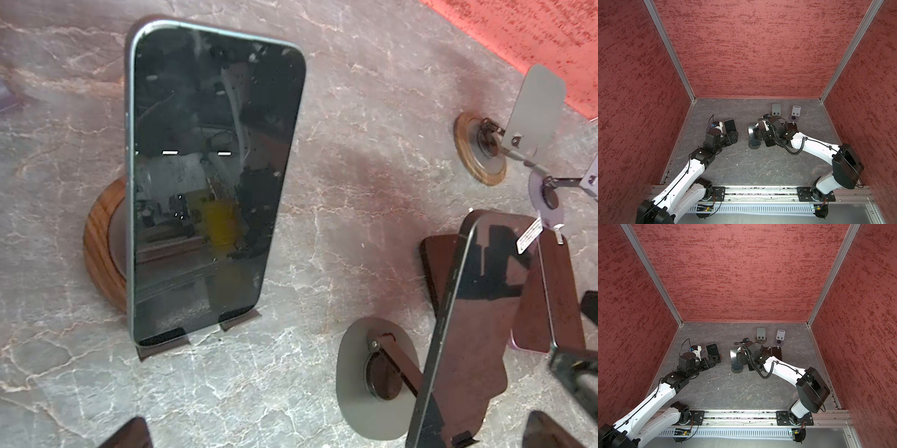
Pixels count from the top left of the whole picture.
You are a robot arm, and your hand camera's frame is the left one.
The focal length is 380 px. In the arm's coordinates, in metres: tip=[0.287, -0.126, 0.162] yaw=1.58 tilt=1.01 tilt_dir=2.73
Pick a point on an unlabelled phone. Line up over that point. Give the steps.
Unlabelled phone: pixel (206, 180)
Where the gripper would land: (184, 416)
Error right in the picture ≈ -0.027 m, ignoring height (the point only appears right of the landing spot because of the viewpoint)
Error up in the picture ≈ 0.089 m
Picture right, in the arm's axes = (cos(yaw), sin(yaw)) = (cos(1.58), sin(1.58)) = (-0.009, 1.000)
Picture up, in the arm's axes = (-sin(yaw), cos(yaw)) = (-1.000, -0.009)
Move = error right * picture right + error up * picture up = -0.027 * (-0.009, 1.000) + 0.089 * (-1.000, -0.009) = (-0.089, -0.028) m
Target = tip + move = (0.287, -0.126) + (-0.089, -0.028) = (0.198, -0.154) m
Length of the move = sqrt((-0.089)^2 + (-0.028)^2) = 0.093 m
Already lined up (within 0.02 m)? 0.093 >= 0.02, so no
